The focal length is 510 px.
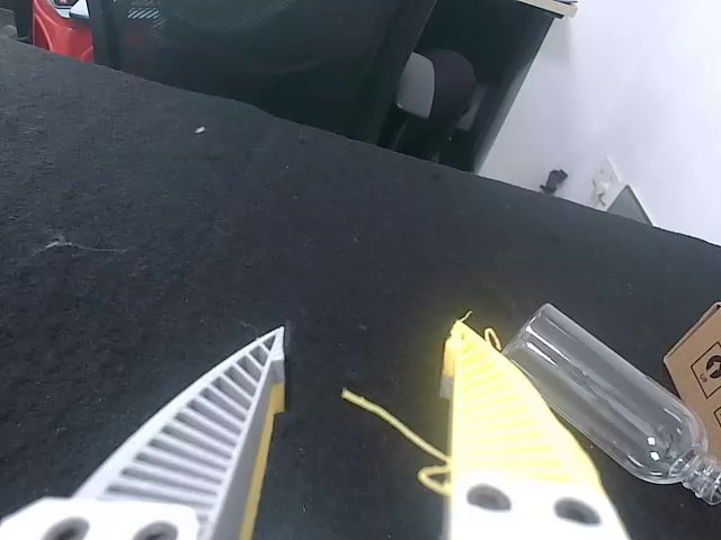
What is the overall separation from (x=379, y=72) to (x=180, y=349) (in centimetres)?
54.5

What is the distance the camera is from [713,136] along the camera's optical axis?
1051 millimetres

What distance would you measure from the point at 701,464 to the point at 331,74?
59.1 centimetres

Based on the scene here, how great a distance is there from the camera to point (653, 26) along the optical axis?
1332 millimetres

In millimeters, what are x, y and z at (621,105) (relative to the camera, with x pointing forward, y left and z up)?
(1443, -770, 447)

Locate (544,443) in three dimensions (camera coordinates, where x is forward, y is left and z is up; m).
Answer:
(0.092, -0.035, -0.032)

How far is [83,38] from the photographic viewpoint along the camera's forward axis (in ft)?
3.69

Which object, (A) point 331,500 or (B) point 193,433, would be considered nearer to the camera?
(B) point 193,433

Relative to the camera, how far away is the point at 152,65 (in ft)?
2.32

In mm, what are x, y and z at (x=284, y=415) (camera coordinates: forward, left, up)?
(228, 28, -67)

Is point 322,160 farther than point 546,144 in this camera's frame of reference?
No

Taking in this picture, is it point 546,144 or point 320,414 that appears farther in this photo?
point 546,144

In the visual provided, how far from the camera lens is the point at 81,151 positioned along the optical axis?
323 mm

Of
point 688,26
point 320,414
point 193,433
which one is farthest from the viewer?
point 688,26

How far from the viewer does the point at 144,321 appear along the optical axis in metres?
0.24

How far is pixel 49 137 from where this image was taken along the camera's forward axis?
32.5cm

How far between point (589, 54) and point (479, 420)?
71.53 inches

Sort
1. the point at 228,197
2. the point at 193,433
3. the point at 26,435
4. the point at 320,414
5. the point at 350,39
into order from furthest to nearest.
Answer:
1. the point at 350,39
2. the point at 228,197
3. the point at 320,414
4. the point at 26,435
5. the point at 193,433

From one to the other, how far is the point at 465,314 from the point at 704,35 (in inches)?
48.34

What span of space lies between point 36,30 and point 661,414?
1376 mm

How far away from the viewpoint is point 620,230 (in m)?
0.43

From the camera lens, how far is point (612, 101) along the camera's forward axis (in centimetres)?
148.5

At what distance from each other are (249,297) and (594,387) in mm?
180
